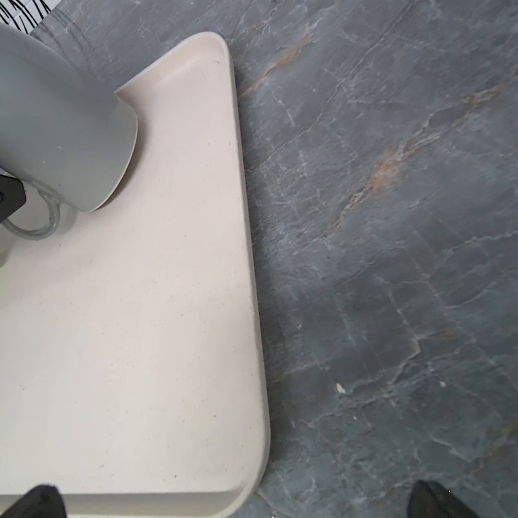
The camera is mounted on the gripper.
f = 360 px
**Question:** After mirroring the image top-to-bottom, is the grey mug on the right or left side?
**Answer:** Left.

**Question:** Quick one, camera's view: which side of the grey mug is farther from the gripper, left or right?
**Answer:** Left.

